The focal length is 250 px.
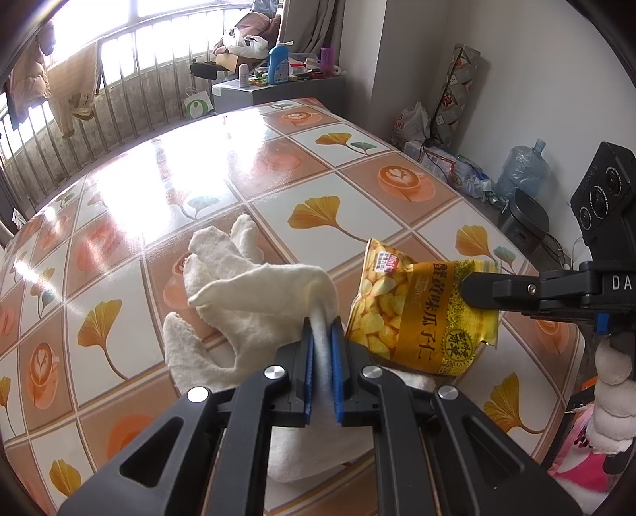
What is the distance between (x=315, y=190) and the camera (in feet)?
0.697

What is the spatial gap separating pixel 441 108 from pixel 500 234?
1412mm

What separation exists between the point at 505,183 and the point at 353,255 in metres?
1.374

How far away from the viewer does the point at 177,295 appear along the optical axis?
142 millimetres

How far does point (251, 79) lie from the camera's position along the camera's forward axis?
0.775 metres

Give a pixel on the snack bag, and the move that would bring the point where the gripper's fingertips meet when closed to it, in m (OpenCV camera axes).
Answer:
[421, 313], offset (0.051, -0.012, -0.020)

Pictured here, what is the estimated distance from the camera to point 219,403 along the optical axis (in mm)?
67

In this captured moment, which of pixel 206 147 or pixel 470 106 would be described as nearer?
pixel 206 147

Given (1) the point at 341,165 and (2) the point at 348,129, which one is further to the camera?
(2) the point at 348,129

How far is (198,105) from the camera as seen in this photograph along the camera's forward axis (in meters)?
1.523

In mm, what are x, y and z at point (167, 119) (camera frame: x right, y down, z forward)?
(-1299, -1272, 1517)

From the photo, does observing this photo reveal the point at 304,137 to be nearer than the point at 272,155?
No

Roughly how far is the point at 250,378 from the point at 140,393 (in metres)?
0.093

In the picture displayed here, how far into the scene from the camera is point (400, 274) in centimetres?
11.8

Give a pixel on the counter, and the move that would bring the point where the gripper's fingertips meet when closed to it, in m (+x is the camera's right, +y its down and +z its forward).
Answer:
[338, 190], offset (0.019, -0.105, 0.083)

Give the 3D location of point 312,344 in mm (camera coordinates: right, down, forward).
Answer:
(-3, 33, 101)

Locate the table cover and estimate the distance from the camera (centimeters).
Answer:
(166, 179), 22.2 centimeters

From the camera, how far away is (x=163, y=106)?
1.412 m

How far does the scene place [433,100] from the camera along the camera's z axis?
45.49 inches

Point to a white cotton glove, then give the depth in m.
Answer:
[246, 294], 0.110 m

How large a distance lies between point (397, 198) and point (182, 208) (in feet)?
0.648
